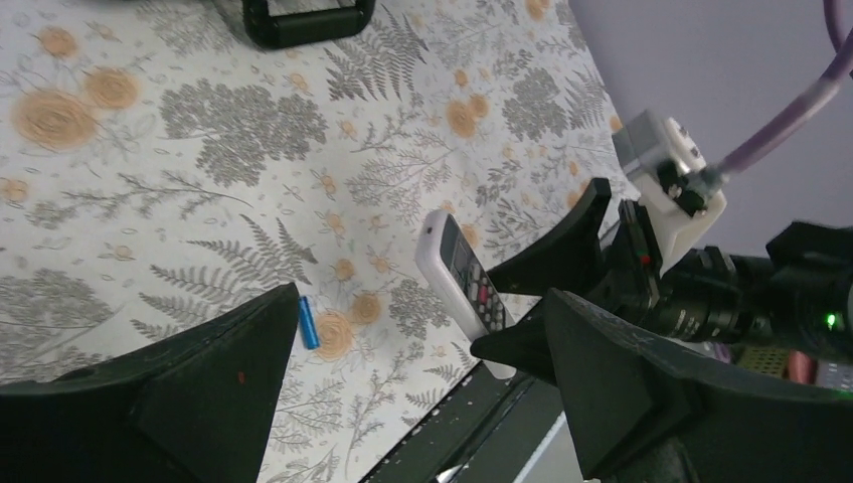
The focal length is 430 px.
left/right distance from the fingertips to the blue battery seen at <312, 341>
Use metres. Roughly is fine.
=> It's 0.09m to the left.
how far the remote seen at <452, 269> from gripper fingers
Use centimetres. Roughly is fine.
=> Around 12cm to the remote seen at <452, 269>.
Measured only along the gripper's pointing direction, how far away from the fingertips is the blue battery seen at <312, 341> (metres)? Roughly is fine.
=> Approximately 0.08m.
